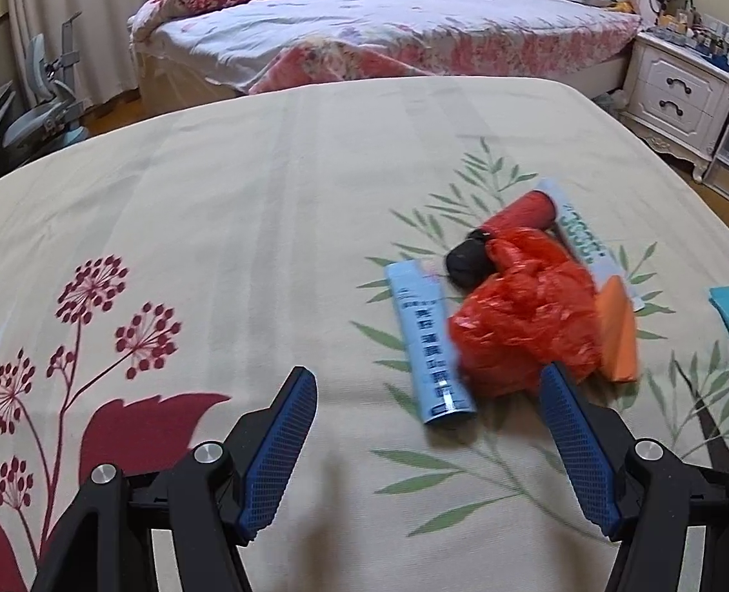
Prompt: Tell me the depth offset from the cream floral tablecloth at x=229, y=240 to the surface at x=303, y=62.
[a] 24.3 centimeters
[b] 14.3 centimeters
[c] 5.0 centimeters
[d] 8.4 centimeters
Response: [a]

Prompt: If I'm looking through this camera, how far away is the light-blue printed tube at x=430, y=349?
[a] 15.1 centimeters
[b] 6.9 centimeters
[c] 10.2 centimeters
Response: [a]

Prompt: Identify whichever of the surface at x=424, y=43 and the surface at x=539, y=536 lies farther from the camera.
[a] the surface at x=539, y=536
[b] the surface at x=424, y=43
Response: [b]

Prompt: How far apart, point to point, are the surface at x=303, y=62 and the surface at x=654, y=192?
[a] 26.8 centimeters
[b] 74.8 centimeters
[c] 44.8 centimeters
Response: [c]

